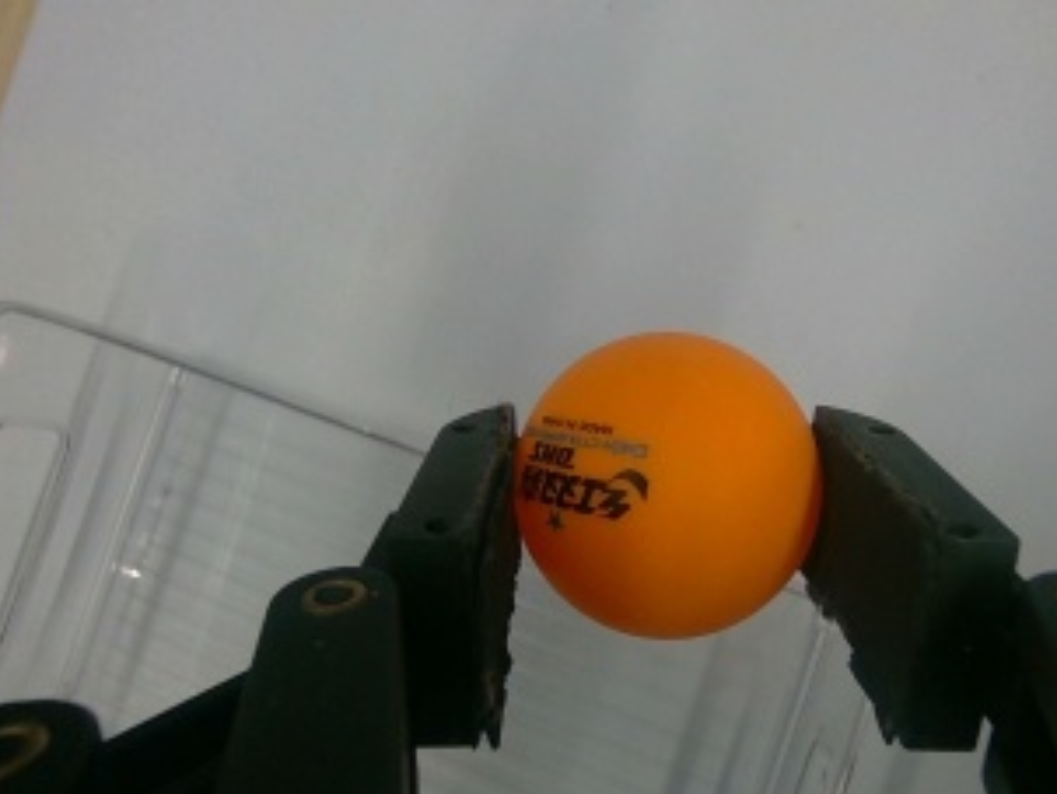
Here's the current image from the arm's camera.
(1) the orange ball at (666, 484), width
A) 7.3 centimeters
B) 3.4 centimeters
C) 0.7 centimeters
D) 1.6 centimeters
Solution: B)
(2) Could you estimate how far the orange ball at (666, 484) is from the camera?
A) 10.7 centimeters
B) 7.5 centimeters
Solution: B)
